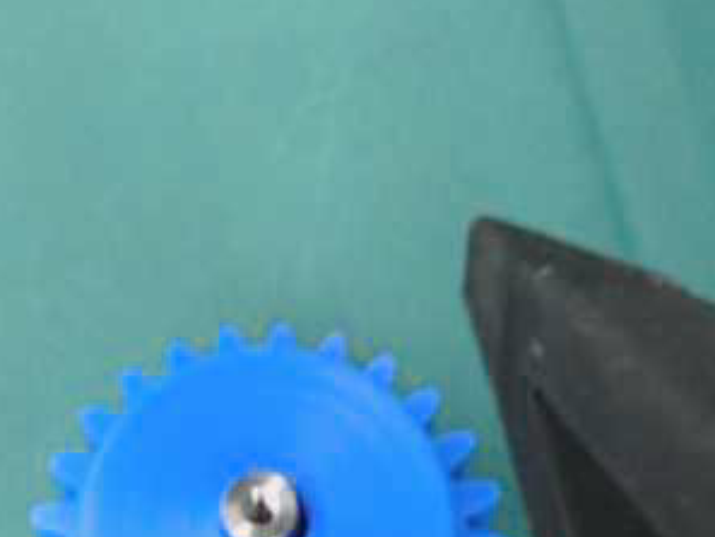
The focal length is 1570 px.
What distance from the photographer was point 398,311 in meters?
0.31

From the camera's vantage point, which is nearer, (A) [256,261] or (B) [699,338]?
(B) [699,338]

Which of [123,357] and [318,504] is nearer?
[318,504]

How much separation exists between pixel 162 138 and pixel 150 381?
0.263ft

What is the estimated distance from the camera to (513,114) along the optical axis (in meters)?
0.34

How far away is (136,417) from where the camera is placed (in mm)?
255

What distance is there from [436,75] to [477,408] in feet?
0.25

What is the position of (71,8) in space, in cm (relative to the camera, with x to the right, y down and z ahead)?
(-6.4, -5.8, 34.3)

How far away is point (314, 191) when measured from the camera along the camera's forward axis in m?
0.33

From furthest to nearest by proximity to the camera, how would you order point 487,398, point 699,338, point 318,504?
point 487,398 → point 318,504 → point 699,338

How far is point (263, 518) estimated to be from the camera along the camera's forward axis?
245 mm

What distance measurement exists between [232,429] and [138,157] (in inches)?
3.61

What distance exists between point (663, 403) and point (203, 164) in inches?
9.20

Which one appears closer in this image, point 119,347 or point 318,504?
point 318,504

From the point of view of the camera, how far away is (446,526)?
250 millimetres

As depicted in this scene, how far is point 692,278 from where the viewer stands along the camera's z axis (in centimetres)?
32.0

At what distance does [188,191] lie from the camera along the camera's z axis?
0.32 meters

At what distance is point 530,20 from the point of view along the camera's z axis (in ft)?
1.14

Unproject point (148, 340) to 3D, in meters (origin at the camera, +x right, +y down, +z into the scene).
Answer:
(-0.041, 0.014, 0.309)

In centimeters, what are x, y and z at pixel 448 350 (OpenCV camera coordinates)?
(1.8, 1.6, 31.0)

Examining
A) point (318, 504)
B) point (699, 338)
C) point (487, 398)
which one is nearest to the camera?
point (699, 338)

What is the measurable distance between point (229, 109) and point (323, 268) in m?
0.04

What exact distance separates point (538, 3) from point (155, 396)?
0.465 feet
